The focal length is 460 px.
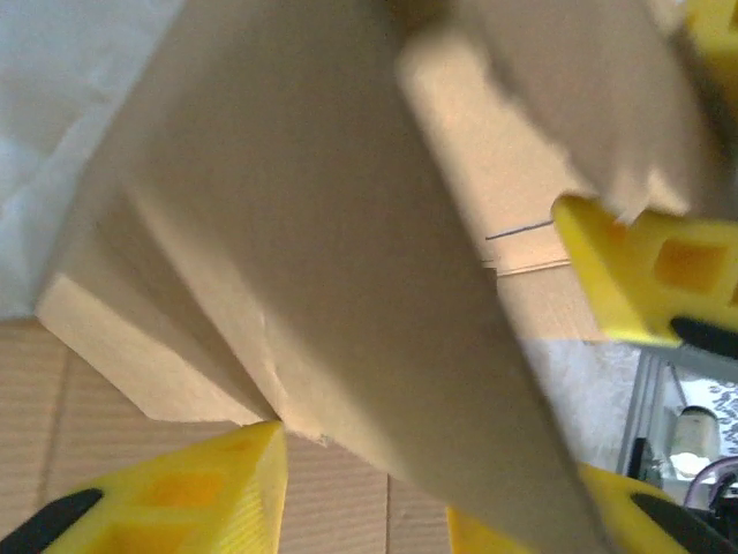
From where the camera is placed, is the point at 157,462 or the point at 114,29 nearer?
the point at 157,462

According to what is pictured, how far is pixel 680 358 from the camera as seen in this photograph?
3.80 inches

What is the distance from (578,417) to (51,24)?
436 millimetres

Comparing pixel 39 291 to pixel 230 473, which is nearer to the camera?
pixel 230 473

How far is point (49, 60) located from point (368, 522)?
222 millimetres

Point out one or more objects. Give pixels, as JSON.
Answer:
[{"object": "slanted box panel", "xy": [347, 254]}]

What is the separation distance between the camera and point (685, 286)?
0.293 ft

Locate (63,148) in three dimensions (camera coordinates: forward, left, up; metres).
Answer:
(0.146, 0.097, 0.043)

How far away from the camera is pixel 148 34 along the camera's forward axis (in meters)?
0.172

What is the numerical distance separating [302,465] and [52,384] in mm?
100

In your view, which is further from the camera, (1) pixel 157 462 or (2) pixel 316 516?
(2) pixel 316 516

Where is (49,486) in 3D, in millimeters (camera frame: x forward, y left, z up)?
(129, 90, -59)

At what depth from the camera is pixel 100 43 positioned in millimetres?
159

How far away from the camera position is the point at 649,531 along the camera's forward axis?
5.5 cm

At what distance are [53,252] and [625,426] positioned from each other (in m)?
0.534

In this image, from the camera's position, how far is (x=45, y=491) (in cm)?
12.8

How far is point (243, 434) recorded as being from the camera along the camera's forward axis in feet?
0.275

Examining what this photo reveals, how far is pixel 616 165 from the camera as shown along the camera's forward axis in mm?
62
